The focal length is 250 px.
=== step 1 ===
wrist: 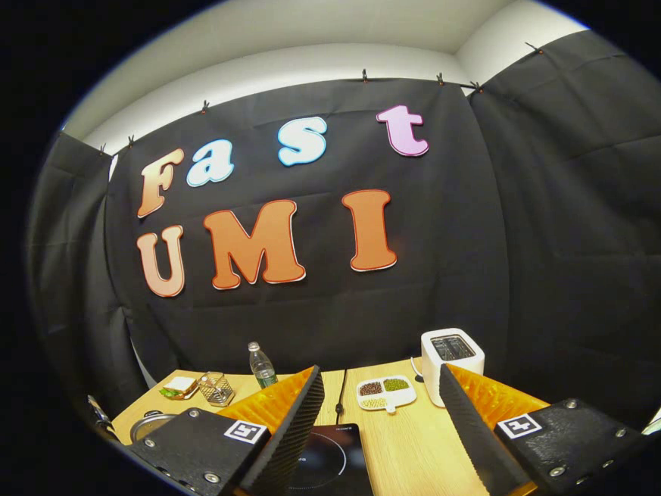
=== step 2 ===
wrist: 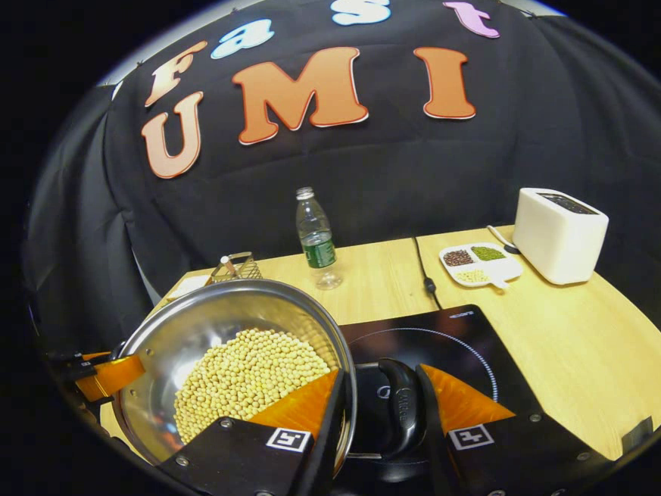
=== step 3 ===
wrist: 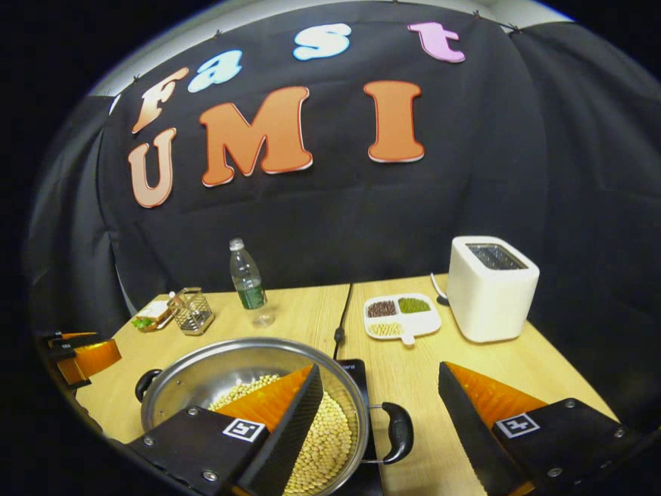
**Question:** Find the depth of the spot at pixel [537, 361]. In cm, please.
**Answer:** The camera is 24.5cm from the spot at pixel [537, 361].

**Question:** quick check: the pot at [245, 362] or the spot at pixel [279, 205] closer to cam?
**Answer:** That would be the pot at [245, 362].

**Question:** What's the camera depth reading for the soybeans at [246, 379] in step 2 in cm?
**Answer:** Its depth is about 19.9cm.

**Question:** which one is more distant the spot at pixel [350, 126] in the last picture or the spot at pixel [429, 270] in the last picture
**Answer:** The spot at pixel [429, 270] in the last picture is further away.

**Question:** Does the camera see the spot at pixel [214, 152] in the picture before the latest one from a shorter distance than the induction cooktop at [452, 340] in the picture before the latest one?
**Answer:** No

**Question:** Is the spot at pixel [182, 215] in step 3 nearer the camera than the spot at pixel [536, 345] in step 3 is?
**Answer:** No

